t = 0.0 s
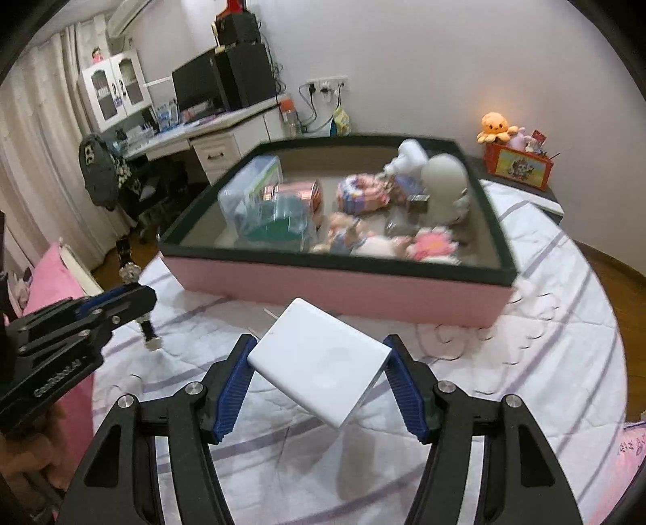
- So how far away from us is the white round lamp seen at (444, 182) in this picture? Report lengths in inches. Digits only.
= 7
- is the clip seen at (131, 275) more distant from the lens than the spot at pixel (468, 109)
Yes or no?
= no
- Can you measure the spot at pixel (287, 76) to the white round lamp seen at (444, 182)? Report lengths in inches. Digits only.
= 55
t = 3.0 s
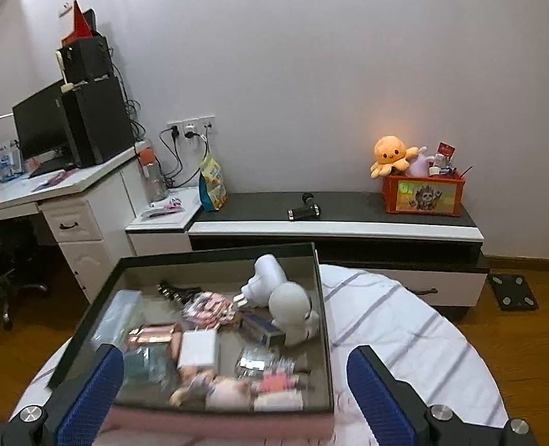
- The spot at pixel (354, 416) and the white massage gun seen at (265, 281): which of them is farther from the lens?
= white massage gun seen at (265, 281)
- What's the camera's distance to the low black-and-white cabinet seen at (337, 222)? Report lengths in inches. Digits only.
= 45
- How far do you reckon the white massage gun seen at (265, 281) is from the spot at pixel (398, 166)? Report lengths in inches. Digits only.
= 37
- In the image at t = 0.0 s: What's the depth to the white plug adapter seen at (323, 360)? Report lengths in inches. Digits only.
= 4
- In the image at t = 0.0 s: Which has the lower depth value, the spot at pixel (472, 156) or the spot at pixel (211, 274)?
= spot at pixel (211, 274)
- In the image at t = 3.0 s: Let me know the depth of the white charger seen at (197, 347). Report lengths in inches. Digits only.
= 12
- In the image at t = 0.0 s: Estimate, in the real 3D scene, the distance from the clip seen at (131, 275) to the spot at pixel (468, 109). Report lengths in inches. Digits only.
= 53
